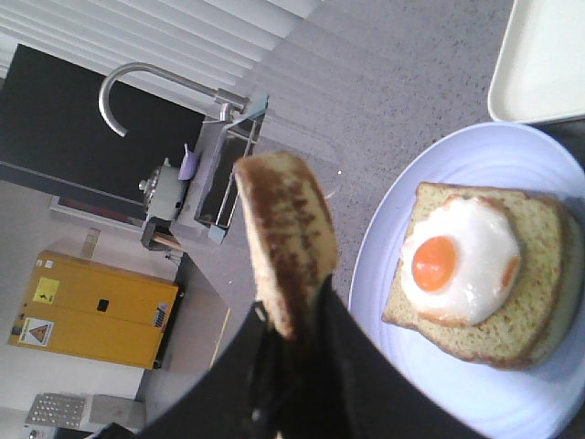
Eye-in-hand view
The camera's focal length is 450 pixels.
Let me check the distance from pixel <576, 297> to pixel <43, 81>.
a. 203 cm b. 333 cm
a
How far from the camera would you say pixel <43, 81> is?
a. 182 cm b. 313 cm
a
Say which is nearer to the lens: pixel <291, 169> or pixel <471, 229>.
a. pixel <291, 169> b. pixel <471, 229>
a
is pixel <231, 69> more distant from the lens than pixel <576, 297>
a. Yes b. No
a
Give me the range from the camera to pixel <44, 46>.
a. 168 cm b. 241 cm
a
From pixel <471, 229>, how far is pixel <44, 46>?
a. 330 cm b. 102 cm c. 184 cm
c
How much distance separates the camera from pixel <583, 78>?
a. 28 cm b. 40 cm c. 19 cm
a
Please determine how far apart pixel <583, 78> and pixel <291, 169> are.
a. 26 cm b. 43 cm c. 72 cm
a
